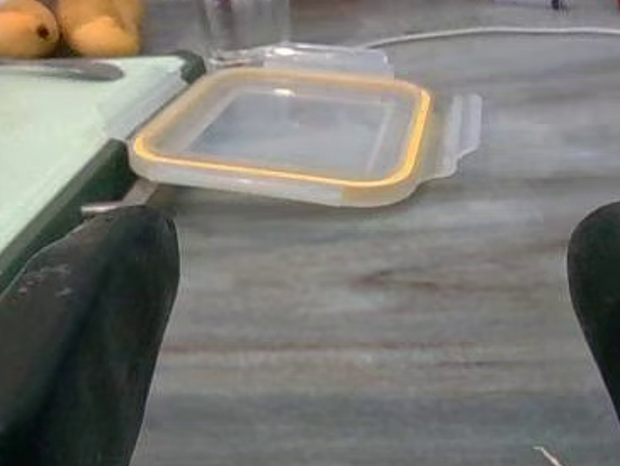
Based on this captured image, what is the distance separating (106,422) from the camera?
0.245 ft

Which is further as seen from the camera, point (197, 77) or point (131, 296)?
point (197, 77)

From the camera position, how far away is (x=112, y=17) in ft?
1.618

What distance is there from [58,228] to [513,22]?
13.77 inches

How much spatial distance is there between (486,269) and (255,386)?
94 millimetres

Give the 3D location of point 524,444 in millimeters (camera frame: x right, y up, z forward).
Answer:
(58, -57, 187)

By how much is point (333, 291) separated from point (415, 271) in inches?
1.24

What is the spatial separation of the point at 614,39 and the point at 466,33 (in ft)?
0.319

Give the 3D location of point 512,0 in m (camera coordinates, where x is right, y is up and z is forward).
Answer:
(0.156, 0.180, 0.523)

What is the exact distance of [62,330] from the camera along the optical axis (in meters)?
0.066

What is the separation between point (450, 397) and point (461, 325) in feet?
0.103

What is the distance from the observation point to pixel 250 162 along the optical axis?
1.014 ft

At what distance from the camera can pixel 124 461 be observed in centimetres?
8.5

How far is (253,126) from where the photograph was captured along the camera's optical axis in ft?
1.177

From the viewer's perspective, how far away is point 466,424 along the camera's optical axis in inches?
7.71

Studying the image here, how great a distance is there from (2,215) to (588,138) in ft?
0.876

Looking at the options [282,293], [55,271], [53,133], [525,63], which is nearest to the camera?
[55,271]

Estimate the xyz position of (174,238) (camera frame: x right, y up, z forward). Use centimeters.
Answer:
(-2.0, -0.1, 10.4)

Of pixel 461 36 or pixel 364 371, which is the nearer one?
pixel 364 371

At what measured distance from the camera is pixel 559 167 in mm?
307

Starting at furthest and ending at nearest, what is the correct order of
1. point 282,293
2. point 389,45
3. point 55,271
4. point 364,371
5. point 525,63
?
point 389,45, point 525,63, point 282,293, point 364,371, point 55,271

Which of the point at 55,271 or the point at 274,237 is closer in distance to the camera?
the point at 55,271

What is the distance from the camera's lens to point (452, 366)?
0.215m
